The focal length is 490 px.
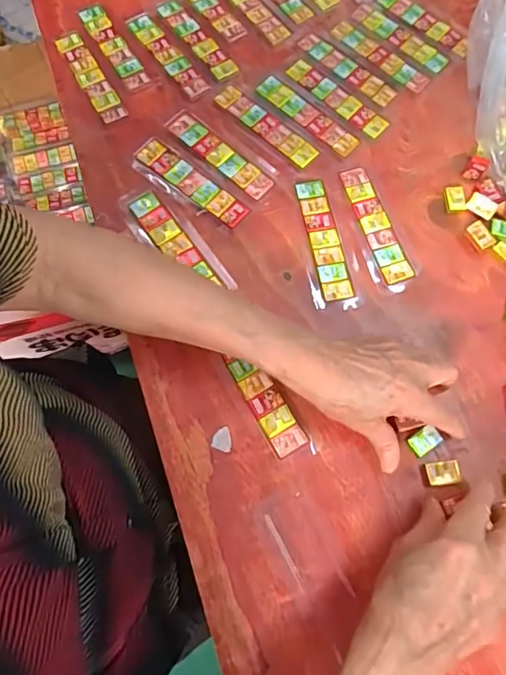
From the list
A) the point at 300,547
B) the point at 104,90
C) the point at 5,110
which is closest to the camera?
the point at 300,547

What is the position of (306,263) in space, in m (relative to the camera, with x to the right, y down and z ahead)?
(0.049, -0.068, 0.433)

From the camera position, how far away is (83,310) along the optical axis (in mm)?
348

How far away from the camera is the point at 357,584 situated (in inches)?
14.82

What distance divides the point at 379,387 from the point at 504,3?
405mm

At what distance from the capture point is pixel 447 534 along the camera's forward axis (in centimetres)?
32.2

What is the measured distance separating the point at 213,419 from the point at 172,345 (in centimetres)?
6.9

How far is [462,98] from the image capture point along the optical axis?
18.95 inches

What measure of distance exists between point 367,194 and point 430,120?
0.120 metres

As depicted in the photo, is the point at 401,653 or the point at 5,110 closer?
the point at 401,653

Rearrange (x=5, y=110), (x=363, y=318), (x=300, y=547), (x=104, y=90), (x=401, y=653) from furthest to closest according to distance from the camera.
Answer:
1. (x=5, y=110)
2. (x=104, y=90)
3. (x=363, y=318)
4. (x=300, y=547)
5. (x=401, y=653)

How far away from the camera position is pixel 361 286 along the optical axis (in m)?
0.425

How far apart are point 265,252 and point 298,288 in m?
0.046

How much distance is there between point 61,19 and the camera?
49.1 centimetres

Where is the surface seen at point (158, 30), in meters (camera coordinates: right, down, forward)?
(-0.100, -0.326, 0.489)

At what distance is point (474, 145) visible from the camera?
0.466 m

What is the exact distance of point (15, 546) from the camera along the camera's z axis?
30.1cm

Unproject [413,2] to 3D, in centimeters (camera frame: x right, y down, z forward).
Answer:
(18.6, -38.6, 51.8)

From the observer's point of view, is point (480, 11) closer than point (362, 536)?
No

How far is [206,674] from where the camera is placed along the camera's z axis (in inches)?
36.93

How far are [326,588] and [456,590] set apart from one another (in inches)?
4.11

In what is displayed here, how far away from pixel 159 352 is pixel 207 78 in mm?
290

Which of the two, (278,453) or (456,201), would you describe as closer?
(278,453)
